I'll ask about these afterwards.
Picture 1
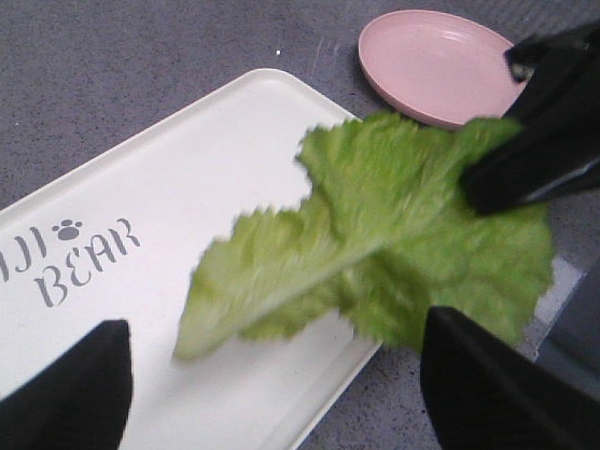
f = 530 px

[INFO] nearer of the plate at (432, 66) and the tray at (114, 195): The tray.
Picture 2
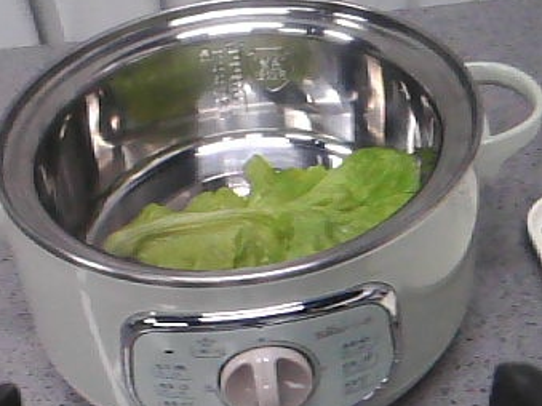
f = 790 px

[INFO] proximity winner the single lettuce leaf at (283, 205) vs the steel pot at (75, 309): The steel pot.
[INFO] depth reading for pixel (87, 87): 0.443 m.
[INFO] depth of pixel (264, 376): 0.314 m.
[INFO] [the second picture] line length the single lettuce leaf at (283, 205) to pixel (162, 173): 0.096 m.
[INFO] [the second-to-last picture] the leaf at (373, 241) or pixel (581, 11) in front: The leaf at (373, 241).
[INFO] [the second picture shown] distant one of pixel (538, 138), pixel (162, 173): Pixel (538, 138).
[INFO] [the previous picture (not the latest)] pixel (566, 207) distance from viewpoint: 0.506 m.
